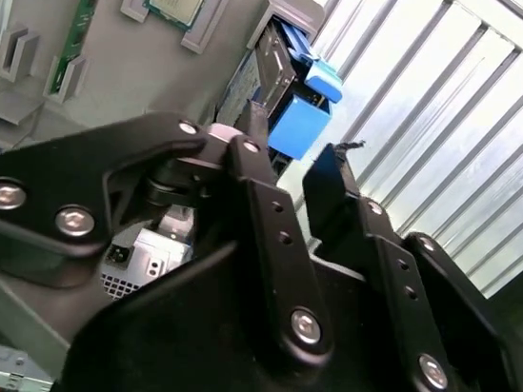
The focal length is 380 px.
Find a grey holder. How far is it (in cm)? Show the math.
Position in the image: (19, 42)
Edge pixels: (9, 80), (23, 26)
Apparent size = √((23 - 9)² + (80 - 26)²) = 56 px
Physical size ≈ 4.2 cm
Distance from the camera = focal length · physical size / apparent size = 380 · 4.2 / 56 = 28.5 cm
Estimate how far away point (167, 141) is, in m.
0.10
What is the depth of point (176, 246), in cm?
39.7
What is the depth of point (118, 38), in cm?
29.0
